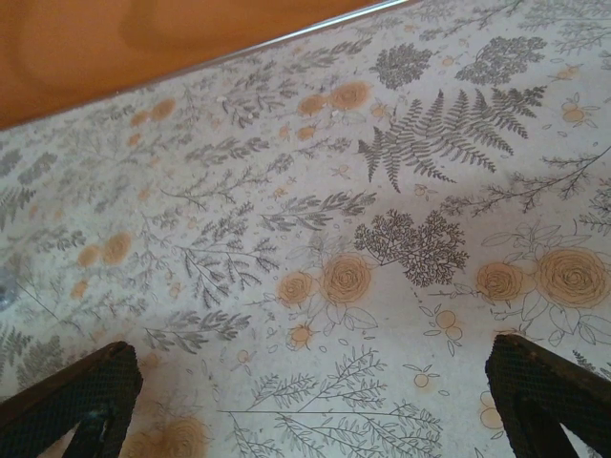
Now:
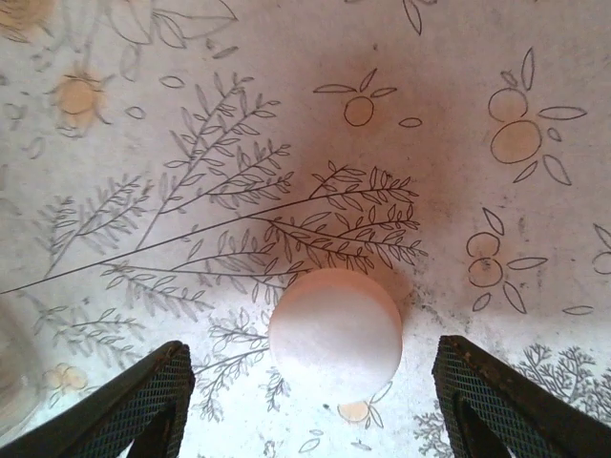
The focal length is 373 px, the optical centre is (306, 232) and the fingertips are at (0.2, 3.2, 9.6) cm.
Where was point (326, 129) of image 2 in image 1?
[405, 383]
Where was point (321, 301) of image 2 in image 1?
out of view
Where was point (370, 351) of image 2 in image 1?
out of view
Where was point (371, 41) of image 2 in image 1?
[432, 352]
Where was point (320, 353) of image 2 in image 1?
out of view
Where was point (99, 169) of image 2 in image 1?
[297, 367]
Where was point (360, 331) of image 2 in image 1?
out of view
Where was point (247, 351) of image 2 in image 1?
out of view
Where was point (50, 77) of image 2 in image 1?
[292, 323]
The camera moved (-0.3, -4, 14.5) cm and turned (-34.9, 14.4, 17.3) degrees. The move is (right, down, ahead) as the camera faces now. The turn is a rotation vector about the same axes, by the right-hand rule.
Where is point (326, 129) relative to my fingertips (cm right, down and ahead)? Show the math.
Match in image 1: (405, 383)
Lens distortion: small, but the shift is too small to rely on once the turn is undone
Depth by eye ≈ 10.7 cm
Right of the camera = (x − centre x) × depth ÷ focal length = (326 − 306) × 10.7 ÷ 373 = 0.6 cm
Down from the camera = (y − centre y) × depth ÷ focal length = (129 − 232) × 10.7 ÷ 373 = -3.0 cm
Offset = (right, down, depth) − fingertips = (0.6, -3.0, 10.7) − (0.2, 3.2, 9.6) = (0.4, -6.2, 1.1) cm
Between the fingers? no
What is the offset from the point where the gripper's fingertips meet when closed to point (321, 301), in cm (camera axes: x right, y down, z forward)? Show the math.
Match in image 1: out of view, so can't triangulate
Depth by eye ≈ 10.1 cm
Right of the camera = (x − centre x) × depth ÷ focal length = (321 − 306) × 10.1 ÷ 373 = 0.4 cm
Down from the camera = (y − centre y) × depth ÷ focal length = (301 − 232) × 10.1 ÷ 373 = 1.9 cm
Offset = (right, down, depth) − fingertips = (0.4, 1.9, 10.1) − (0.2, 3.2, 9.6) = (0.2, -1.3, 0.5) cm
Between the fingers? maybe
